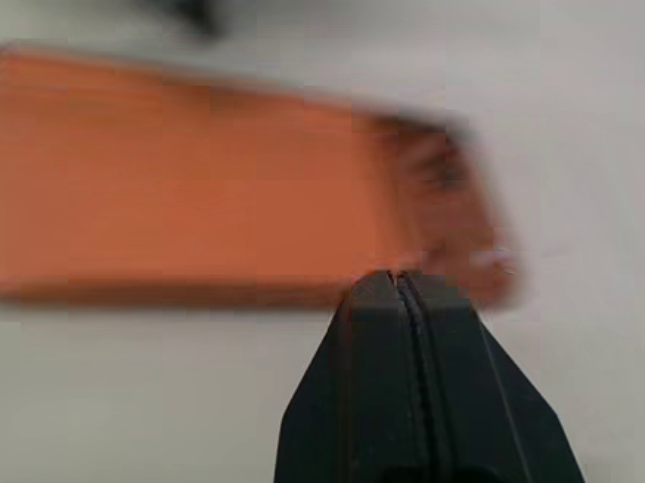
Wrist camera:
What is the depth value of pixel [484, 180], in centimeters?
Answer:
Roughly 23.0 centimeters.
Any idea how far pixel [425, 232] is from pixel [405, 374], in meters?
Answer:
~0.133 meters
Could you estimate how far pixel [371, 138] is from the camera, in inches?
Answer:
8.2 inches, roughly.
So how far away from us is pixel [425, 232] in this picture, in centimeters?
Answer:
Around 19.6 centimeters.
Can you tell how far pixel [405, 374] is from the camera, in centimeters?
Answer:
6.7 centimeters, roughly.
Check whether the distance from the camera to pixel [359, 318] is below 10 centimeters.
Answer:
Yes
